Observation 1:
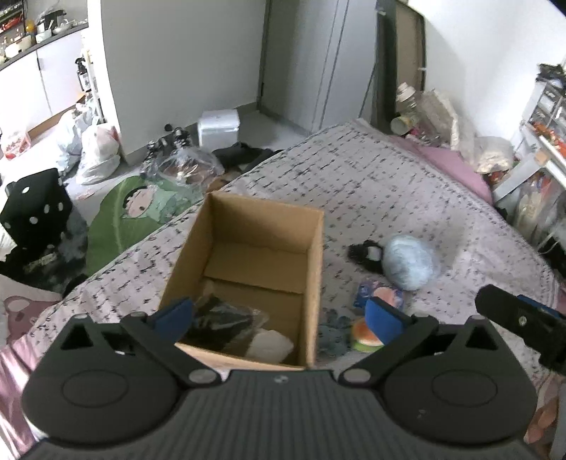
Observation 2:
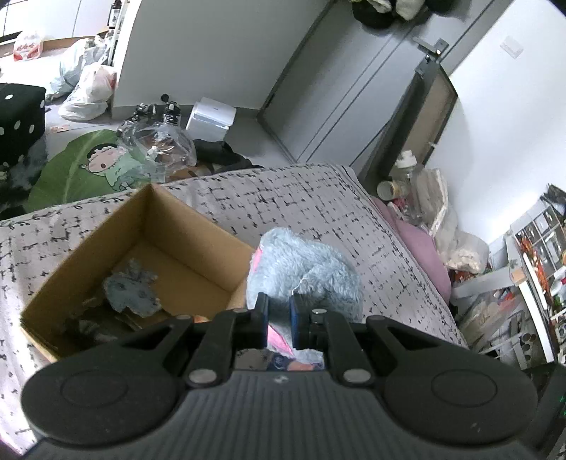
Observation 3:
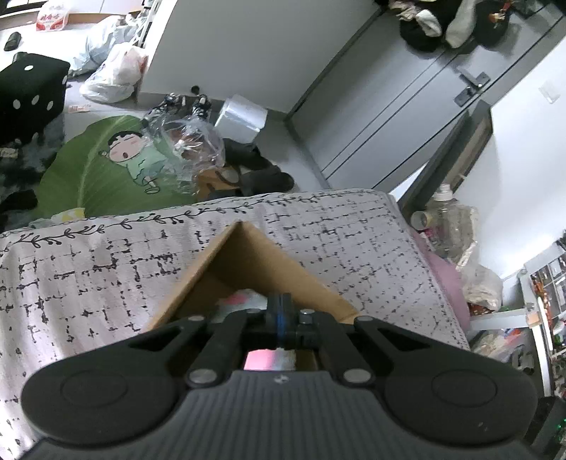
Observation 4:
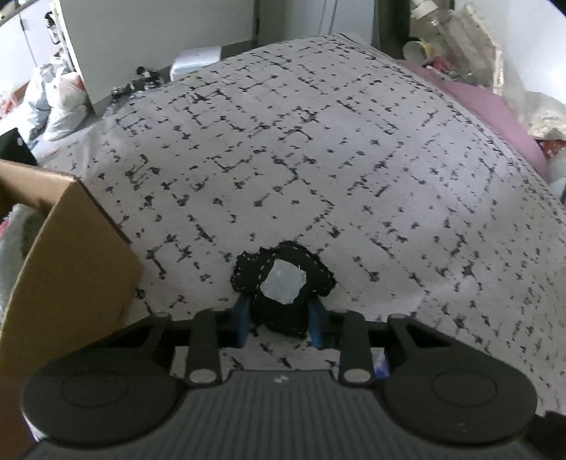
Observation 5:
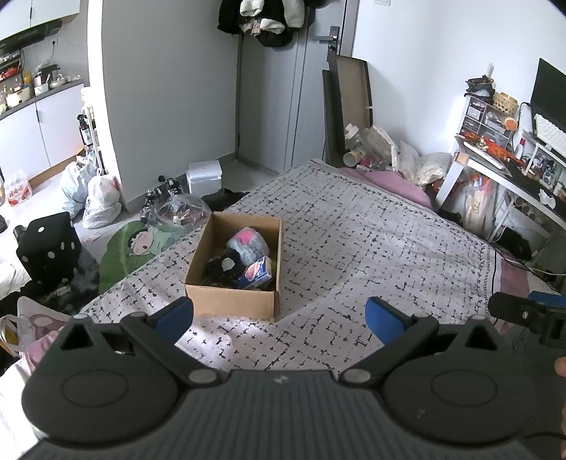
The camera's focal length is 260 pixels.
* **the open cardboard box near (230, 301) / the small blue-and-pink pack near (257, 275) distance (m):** 0.067
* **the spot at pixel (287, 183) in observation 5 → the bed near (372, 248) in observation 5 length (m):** 0.319
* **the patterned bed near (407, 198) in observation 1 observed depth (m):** 0.469
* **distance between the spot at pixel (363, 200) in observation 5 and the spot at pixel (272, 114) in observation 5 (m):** 1.005
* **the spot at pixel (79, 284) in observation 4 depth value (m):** 0.091
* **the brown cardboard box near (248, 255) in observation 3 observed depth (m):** 0.236
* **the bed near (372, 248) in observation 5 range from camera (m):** 0.592
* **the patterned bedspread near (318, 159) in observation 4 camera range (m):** 0.204
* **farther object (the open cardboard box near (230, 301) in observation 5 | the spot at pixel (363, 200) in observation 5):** spot at pixel (363, 200) in observation 5
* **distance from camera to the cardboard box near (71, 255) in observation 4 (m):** 0.084
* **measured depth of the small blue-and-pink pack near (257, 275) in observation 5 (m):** 0.434
